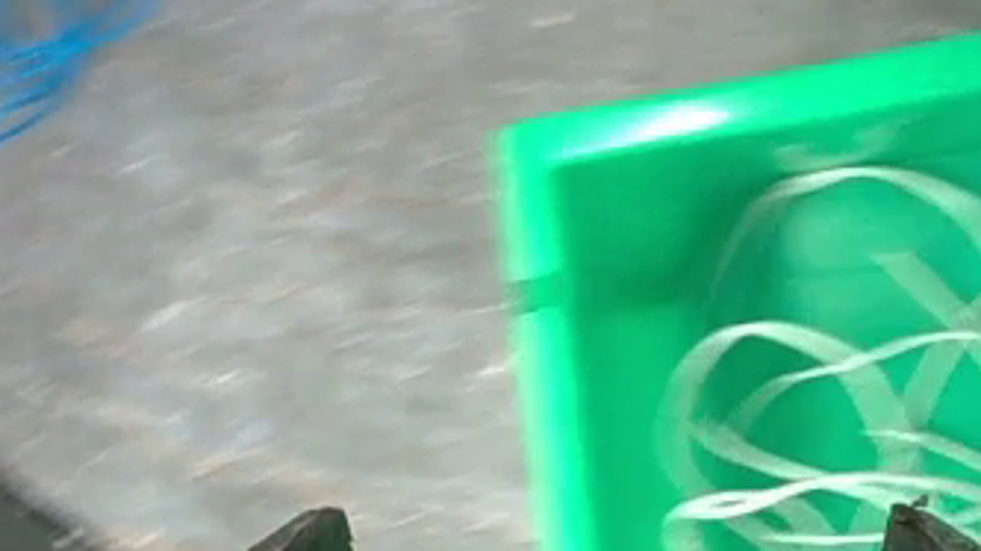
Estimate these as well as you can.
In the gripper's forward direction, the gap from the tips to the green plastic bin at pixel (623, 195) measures 11.3 cm.
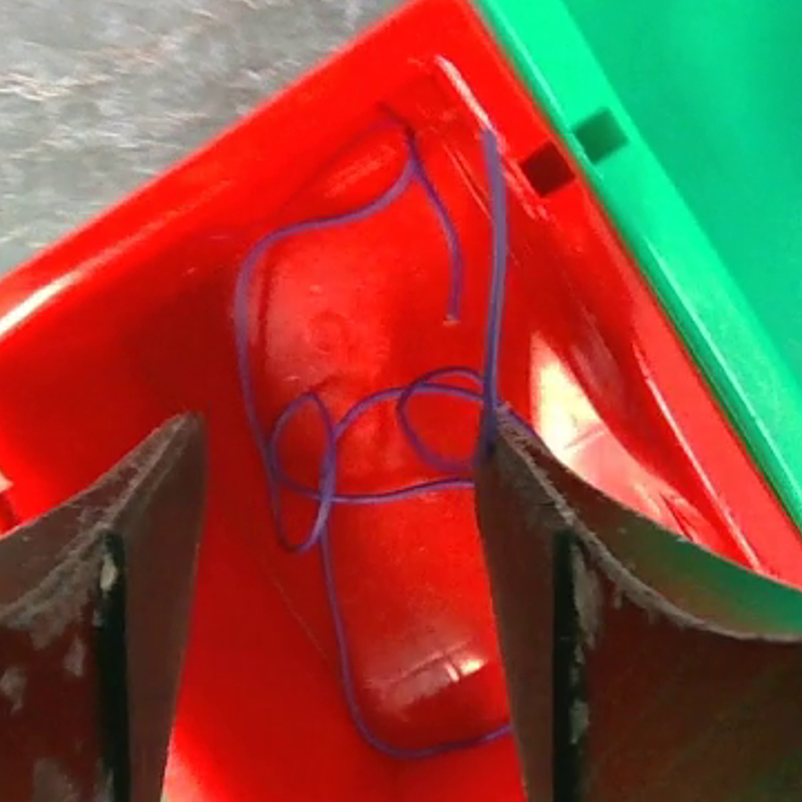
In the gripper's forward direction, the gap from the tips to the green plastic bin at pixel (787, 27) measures 10.2 cm.
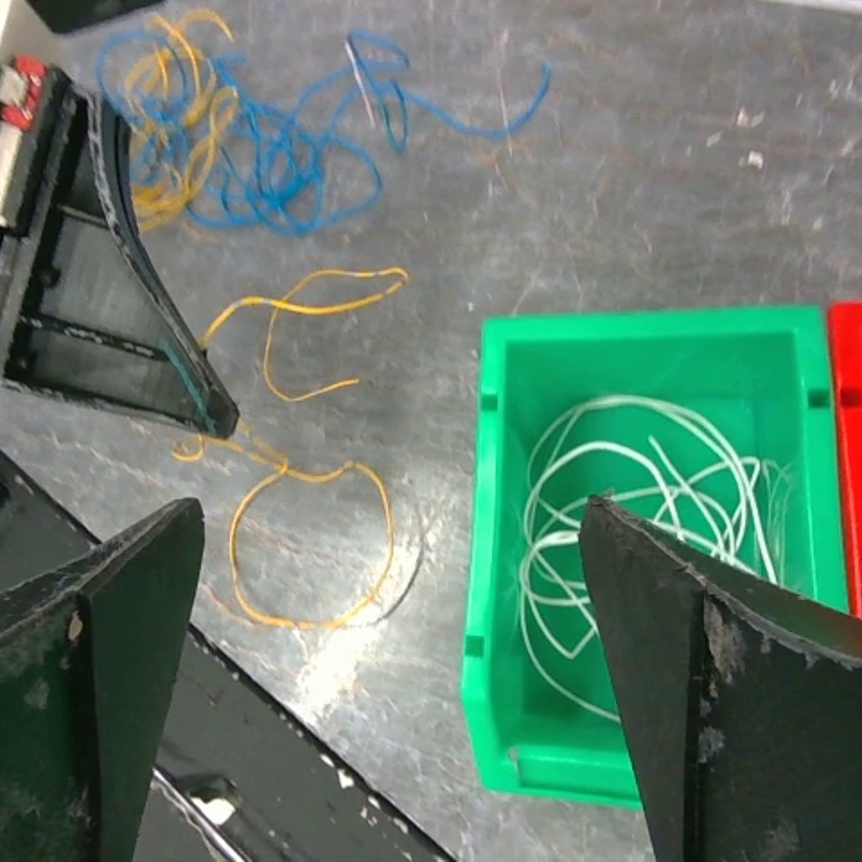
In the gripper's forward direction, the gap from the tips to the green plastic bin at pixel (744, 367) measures 11.0 cm.
